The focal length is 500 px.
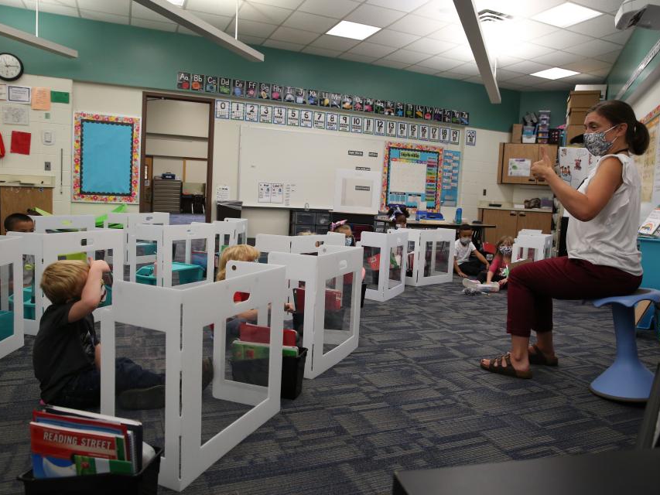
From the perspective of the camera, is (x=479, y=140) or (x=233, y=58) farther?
(x=479, y=140)

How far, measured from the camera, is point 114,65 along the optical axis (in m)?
6.46

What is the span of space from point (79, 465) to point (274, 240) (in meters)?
2.11

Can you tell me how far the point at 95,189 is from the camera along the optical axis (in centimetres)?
656

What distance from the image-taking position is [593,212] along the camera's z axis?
2063 millimetres

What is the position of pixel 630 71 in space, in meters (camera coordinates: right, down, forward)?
(3.49, -2.04, 5.78)

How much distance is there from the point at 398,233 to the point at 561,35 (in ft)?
11.9

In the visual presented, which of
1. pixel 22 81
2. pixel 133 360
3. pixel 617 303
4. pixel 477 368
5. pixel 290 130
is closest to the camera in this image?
pixel 133 360

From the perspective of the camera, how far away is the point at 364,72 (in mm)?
7842

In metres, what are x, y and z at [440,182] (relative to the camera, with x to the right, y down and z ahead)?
(1.90, -1.12, 8.53)

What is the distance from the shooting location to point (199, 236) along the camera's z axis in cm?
374

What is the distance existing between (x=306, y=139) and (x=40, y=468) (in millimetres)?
6711

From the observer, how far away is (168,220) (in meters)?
4.81

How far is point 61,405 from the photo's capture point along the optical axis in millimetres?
1754

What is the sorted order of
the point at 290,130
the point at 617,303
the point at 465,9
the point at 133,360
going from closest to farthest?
the point at 133,360 → the point at 617,303 → the point at 465,9 → the point at 290,130

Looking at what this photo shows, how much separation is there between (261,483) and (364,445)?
417 millimetres

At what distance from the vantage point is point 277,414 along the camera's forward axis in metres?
1.91

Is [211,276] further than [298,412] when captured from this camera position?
Yes

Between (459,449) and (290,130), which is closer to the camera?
(459,449)

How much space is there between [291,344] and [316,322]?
216 mm

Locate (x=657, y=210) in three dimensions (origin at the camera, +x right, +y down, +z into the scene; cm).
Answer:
(261, -29, 397)

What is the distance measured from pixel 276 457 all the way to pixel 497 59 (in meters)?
6.89

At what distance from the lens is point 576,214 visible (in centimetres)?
209
